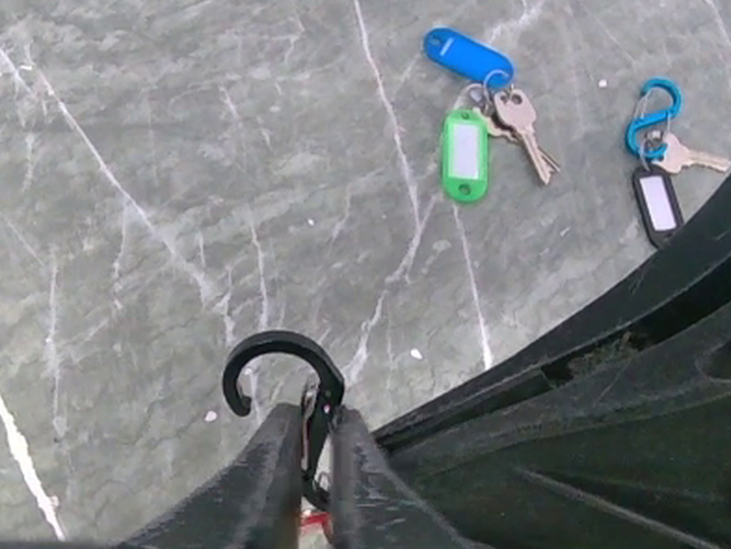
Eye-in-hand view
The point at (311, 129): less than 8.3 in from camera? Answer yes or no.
no
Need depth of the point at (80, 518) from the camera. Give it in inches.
10.4 in
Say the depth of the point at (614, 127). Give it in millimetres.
396 mm
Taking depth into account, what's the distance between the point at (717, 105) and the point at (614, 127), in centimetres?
7.3 cm
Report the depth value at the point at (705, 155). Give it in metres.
0.405 m
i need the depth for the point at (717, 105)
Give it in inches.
16.6 in
